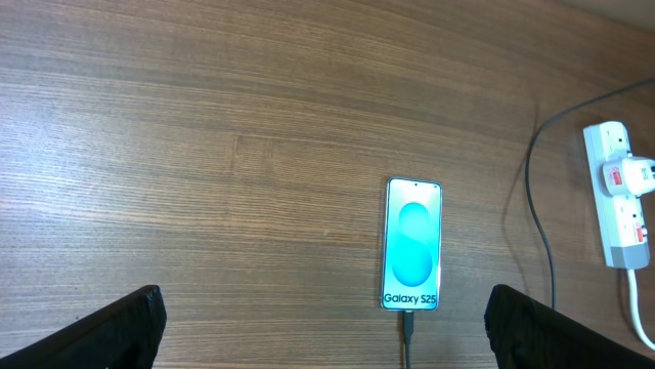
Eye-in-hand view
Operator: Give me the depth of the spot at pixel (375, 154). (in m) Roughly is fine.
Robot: 0.39m
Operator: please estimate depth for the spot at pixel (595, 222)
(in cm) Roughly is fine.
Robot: 47cm
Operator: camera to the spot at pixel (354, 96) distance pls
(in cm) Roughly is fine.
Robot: 39cm
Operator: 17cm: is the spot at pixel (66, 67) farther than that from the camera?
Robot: Yes
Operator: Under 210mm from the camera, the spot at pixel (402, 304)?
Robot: No
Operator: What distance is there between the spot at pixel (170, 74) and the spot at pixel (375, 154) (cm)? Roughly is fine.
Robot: 23cm
